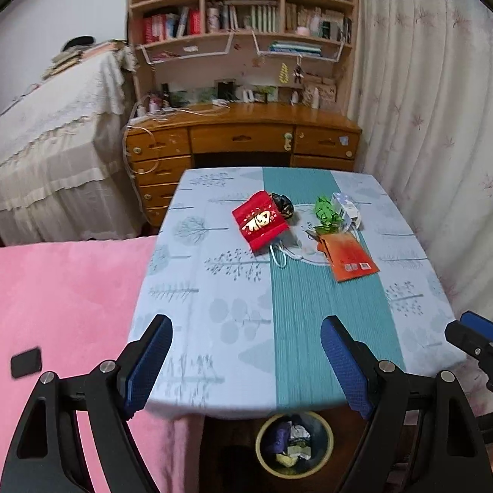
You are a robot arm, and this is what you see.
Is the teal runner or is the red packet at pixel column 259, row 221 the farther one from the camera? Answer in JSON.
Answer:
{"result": "red packet"}
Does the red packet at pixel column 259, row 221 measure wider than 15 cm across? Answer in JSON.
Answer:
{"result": false}
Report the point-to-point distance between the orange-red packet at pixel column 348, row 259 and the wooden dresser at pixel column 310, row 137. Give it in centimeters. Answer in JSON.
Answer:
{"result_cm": 81.8}
